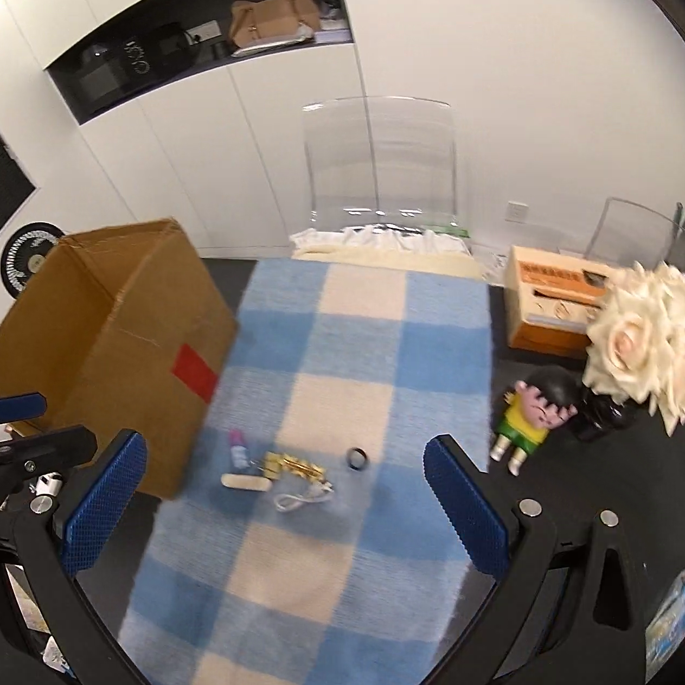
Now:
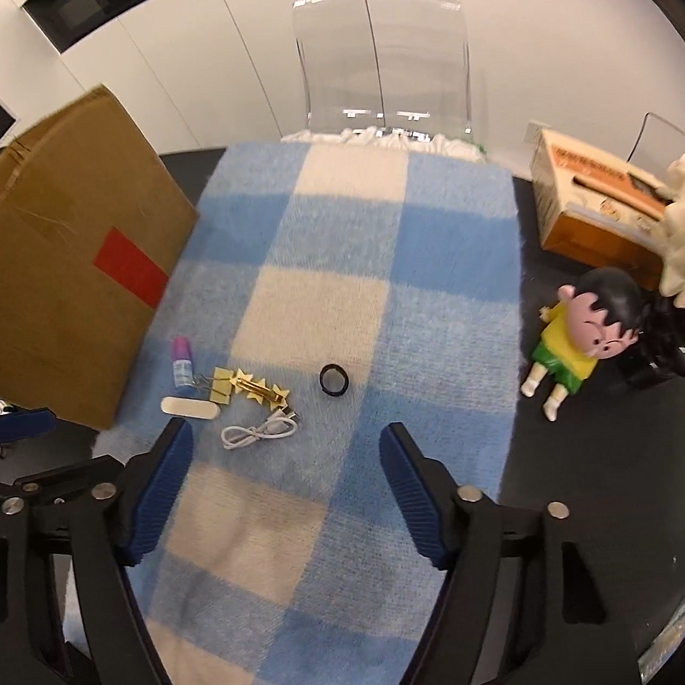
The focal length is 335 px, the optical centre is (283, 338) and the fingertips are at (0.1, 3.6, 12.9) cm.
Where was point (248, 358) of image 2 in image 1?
[291, 445]
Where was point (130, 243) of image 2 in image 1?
[195, 354]
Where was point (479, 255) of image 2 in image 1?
[460, 361]
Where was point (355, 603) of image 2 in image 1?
[380, 616]
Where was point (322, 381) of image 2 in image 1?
[349, 460]
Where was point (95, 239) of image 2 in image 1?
[172, 352]
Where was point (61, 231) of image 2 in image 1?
[149, 347]
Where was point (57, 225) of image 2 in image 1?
[147, 342]
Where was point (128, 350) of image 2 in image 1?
[189, 437]
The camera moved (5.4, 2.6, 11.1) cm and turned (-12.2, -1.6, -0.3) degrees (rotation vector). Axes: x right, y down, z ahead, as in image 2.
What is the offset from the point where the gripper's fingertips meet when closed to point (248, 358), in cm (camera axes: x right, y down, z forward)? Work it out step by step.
In image 1: (291, 445)
Lens distortion: small
With the camera's turn undone = (291, 445) rotated by (12.2, 1.6, 0.3) degrees = (300, 370)
Parallax in x = 300 − 248 = 52 px
Pixels from centre = 300 − 283 = 17 px
Depth = (focal length × move right − pixels from centre × move ahead) ÷ parallax = (335 × 5.4 − 17 × 11.1) ÷ 52 = (1809 − 188.7) ÷ 52 = 1620.3 ÷ 52 = 31.2 cm
Right of the camera = (x − centre x) × depth ÷ focal length = (248 − 283) × 31.2 ÷ 335 = -3.3 cm
Down from the camera = (y − centre y) × depth ÷ focal length = (358 − 338) × 31.2 ÷ 335 = 1.9 cm
From the fingertips = (right, down, depth) − fingertips = (-3.3, 1.9, 31.2) − (0.1, 3.6, 12.9) = (-3.4, -1.7, 18.3) cm
Between the fingers? no
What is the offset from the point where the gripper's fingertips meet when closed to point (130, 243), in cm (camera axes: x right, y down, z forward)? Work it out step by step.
In image 1: (195, 354)
Lens distortion: too large to triangulate
Estimated depth ≈ 30.3 cm
Right of the camera ≈ -15.5 cm
Down from the camera ≈ -9.6 cm
From the fingertips = (right, down, depth) − fingertips = (-15.5, -9.6, 30.3) − (0.1, 3.6, 12.9) = (-15.6, -13.2, 17.4) cm
Between the fingers? no
